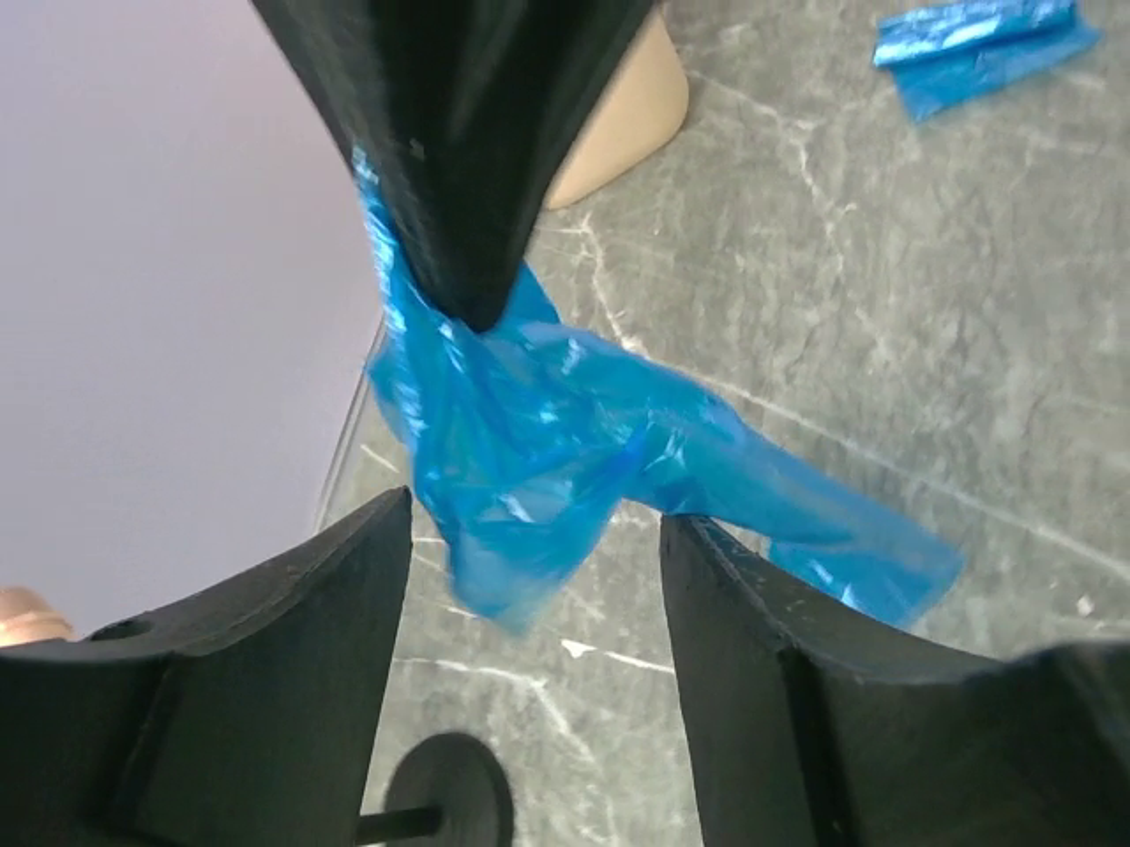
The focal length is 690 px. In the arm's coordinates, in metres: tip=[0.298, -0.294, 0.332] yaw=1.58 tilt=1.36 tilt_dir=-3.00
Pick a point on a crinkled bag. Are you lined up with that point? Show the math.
Crinkled bag: pixel (535, 424)
Going straight down, the gripper lands at: (535, 509)
Gap right in the image ~ 0.013 m
Gap up in the image ~ 0.009 m
Image right, in the arm's axes = (cos(yaw), sin(yaw)) = (cos(1.58), sin(1.58)) = (-0.009, 1.000)
Image up, in the arm's axes = (-sin(yaw), cos(yaw)) = (-1.000, -0.009)
Move = gap right * image right + gap up * image up = 0.013 * (-0.009, 1.000) + 0.009 * (-1.000, -0.009) = (-0.009, 0.013) m
Goal = tip + move = (0.298, -0.294) + (-0.009, 0.013) = (0.289, -0.281) m
Length of the move = sqrt((-0.009)**2 + 0.013**2) = 0.016 m
Lined up (within 0.02 m)? 0.016 < 0.02, so yes
